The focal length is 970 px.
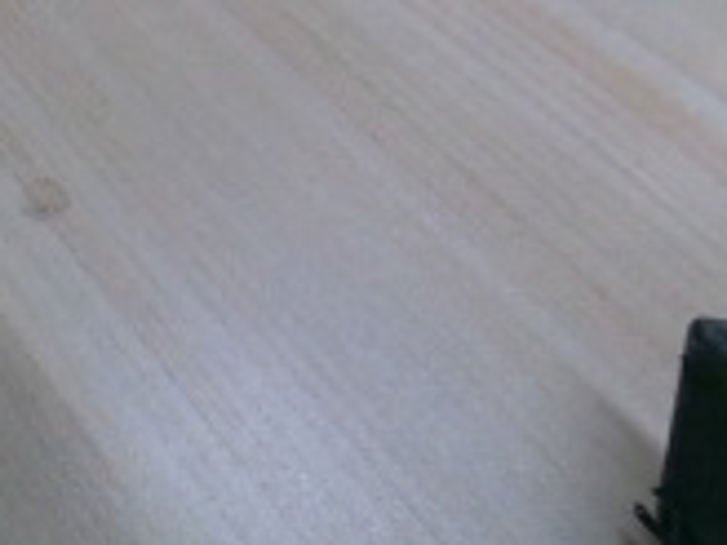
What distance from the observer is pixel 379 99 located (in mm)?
133

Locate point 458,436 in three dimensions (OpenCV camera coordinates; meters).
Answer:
(0.010, 0.018, 0.109)

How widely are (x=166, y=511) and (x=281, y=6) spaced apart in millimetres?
76

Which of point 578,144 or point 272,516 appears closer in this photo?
point 272,516

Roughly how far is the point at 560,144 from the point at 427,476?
5.1cm

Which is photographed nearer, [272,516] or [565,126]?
[272,516]

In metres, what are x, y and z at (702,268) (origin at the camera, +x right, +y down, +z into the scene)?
(0.040, 0.000, 0.125)

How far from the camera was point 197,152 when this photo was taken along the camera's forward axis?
0.409 ft

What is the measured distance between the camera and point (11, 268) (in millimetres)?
112

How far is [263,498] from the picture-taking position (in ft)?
0.33

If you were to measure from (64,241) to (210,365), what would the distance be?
2.5cm

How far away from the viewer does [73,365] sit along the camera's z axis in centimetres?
10.7

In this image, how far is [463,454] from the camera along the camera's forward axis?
0.353 ft

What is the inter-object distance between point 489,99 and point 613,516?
5.8 cm

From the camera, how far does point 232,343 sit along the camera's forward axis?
0.11 metres

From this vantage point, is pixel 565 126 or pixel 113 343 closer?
pixel 113 343

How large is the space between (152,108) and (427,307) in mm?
45

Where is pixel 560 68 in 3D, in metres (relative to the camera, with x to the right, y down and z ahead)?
(0.026, -0.028, 0.140)

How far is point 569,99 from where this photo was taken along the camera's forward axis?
0.449 feet

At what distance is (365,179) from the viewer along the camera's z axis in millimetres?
126

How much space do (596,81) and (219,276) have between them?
0.197ft
